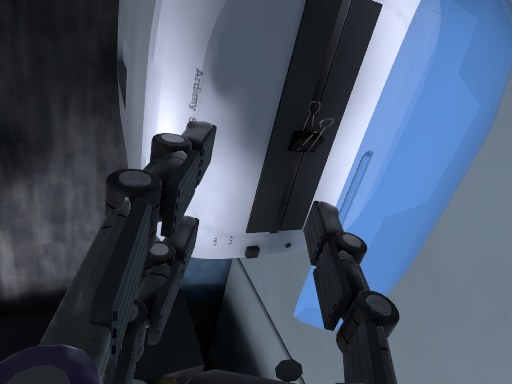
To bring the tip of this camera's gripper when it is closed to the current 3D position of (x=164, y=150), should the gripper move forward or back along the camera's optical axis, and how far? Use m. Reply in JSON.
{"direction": "back", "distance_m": 0.038}

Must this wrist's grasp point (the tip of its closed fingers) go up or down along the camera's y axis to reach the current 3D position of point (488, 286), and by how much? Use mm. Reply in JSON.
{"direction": "down", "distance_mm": 90}

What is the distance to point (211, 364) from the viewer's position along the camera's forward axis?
3.967 feet

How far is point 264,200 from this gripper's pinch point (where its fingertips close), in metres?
0.20

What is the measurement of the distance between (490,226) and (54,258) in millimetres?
890

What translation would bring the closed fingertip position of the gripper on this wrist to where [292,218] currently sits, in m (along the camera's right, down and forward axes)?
(0.044, 0.016, 0.228)

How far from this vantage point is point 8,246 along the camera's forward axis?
2.409 feet

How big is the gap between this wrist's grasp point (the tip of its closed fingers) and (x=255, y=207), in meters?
0.20

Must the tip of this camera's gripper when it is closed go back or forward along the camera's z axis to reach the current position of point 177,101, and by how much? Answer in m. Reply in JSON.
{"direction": "forward", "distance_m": 0.106}

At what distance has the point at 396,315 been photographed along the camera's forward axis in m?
0.10

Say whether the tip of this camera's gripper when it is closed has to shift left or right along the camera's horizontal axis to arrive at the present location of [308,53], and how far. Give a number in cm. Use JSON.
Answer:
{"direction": "right", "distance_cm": 4.6}

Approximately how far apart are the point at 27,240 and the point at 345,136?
765mm

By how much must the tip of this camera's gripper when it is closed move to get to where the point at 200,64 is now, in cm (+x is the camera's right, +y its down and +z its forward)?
(-4.4, -11.6, 9.8)

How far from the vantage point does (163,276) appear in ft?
0.44

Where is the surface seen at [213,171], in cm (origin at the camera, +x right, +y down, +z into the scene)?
(-4.1, -2.0, 30.7)

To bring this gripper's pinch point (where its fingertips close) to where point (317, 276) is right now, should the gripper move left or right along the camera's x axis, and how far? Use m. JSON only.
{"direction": "right", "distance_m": 0.027}

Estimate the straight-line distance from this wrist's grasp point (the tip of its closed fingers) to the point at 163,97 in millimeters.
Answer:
155

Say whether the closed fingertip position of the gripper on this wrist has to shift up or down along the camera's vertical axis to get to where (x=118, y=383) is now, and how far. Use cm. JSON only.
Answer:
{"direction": "down", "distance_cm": 4.1}

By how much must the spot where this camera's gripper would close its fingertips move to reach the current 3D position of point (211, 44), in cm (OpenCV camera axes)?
(-3.4, -13.0, 9.4)

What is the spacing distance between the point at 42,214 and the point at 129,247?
0.81 meters
